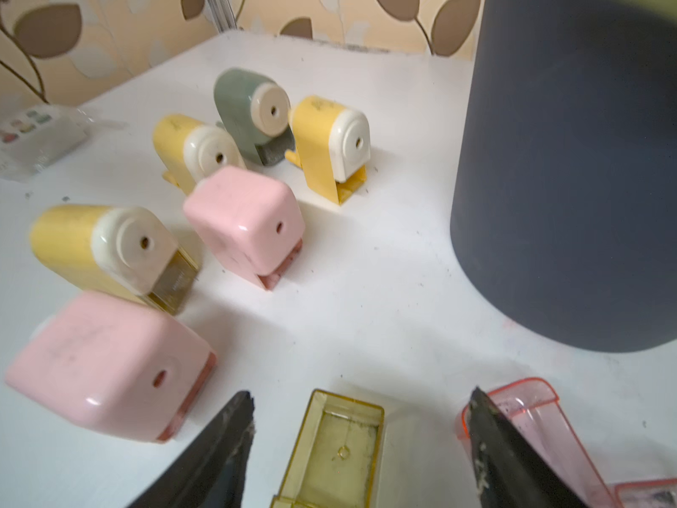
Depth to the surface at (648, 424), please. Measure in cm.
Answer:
About 16 cm
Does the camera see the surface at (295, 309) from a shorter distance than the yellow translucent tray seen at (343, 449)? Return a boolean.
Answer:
False
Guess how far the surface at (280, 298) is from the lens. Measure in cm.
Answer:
About 24 cm
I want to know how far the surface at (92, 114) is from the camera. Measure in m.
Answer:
About 0.49 m
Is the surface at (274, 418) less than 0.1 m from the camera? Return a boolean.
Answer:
False
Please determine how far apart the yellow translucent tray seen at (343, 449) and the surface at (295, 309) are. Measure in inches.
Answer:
About 4 in
